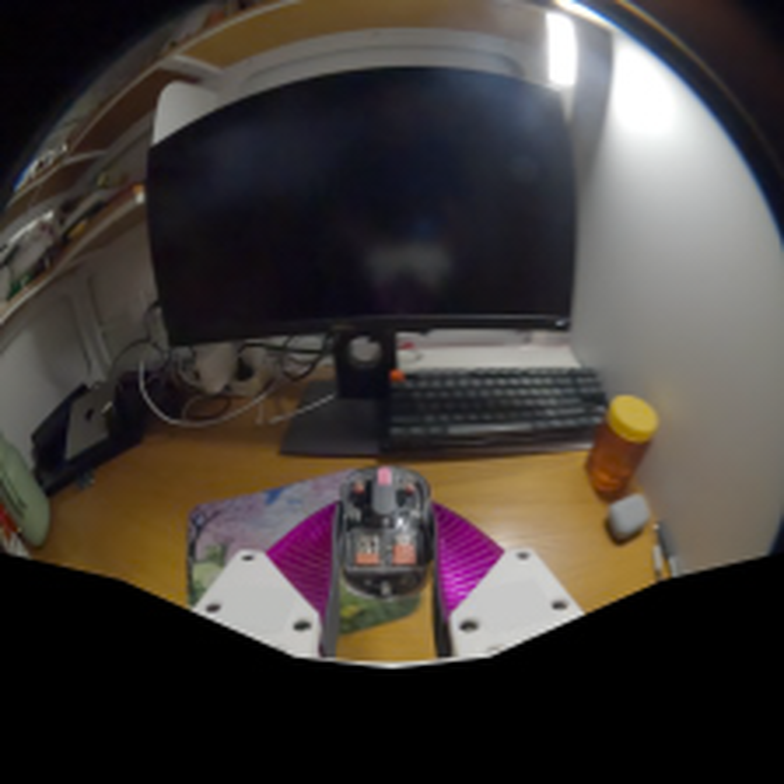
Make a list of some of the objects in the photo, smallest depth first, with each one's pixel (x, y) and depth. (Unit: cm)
1. black computer monitor: [386, 201]; 27.4 cm
2. orange pill bottle: [621, 442]; 29.0 cm
3. colorful mouse pad: [218, 530]; 32.2 cm
4. black keyboard: [512, 407]; 41.5 cm

